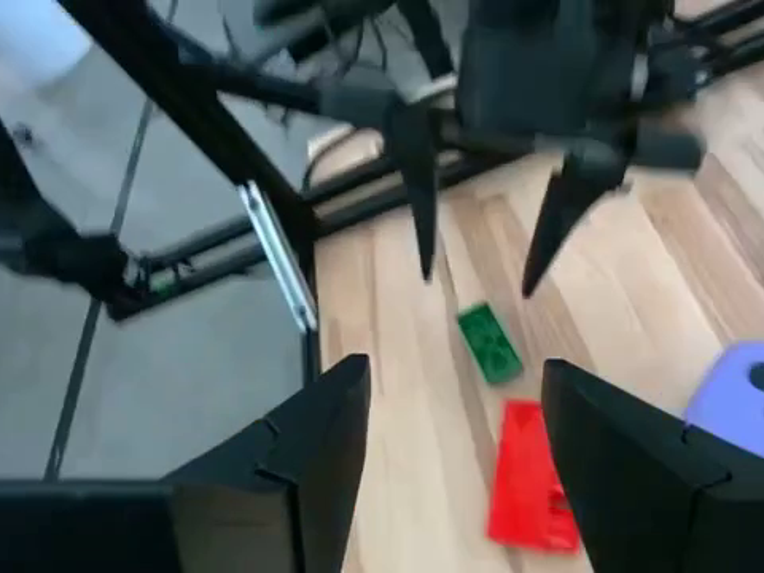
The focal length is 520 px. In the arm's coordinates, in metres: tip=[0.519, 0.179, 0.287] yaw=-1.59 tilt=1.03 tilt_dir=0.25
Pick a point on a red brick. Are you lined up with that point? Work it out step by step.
Red brick: pixel (535, 475)
Spot straight below the gripper: (607, 561)
Offset right in the picture ≈ -0.032 m
Offset up in the picture ≈ 0.048 m
Picture right, in the arm's axes = (cos(yaw), sin(yaw)) = (cos(-1.59), sin(-1.59)) = (-0.019, -1.000)
Picture up, in the arm's axes = (-sin(yaw), cos(yaw)) = (1.000, -0.019)
Move = offset right × picture right + offset up × picture up = -0.032 × (-0.019, -1.000) + 0.048 × (1.000, -0.019) = (0.049, 0.031) m
Goal = tip + move = (0.519, 0.179) + (0.049, 0.031) = (0.568, 0.210) m
Length of the move = √(0.049² + 0.031²) = 0.058 m
Lined up (within 0.02 m)? 0.058 ≥ 0.02, so no
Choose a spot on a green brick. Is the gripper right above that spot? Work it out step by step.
Green brick: pixel (489, 343)
Spot straight below the gripper: (607, 561)
Offset right in the picture ≈ -0.056 m
Offset up in the picture ≈ 0.157 m
Picture right, in the arm's axes = (cos(yaw), sin(yaw)) = (cos(-1.59), sin(-1.59)) = (-0.019, -1.000)
Picture up, in the arm's axes = (-sin(yaw), cos(yaw)) = (1.000, -0.019)
Move = offset right × picture right + offset up × picture up = -0.056 × (-0.019, -1.000) + 0.157 × (1.000, -0.019) = (0.158, 0.053) m
Goal = tip + move = (0.519, 0.179) + (0.158, 0.053) = (0.677, 0.232) m
Length of the move = √(0.158² + 0.053²) = 0.167 m
Lined up (within 0.02 m)? 0.167 ≥ 0.02, so no
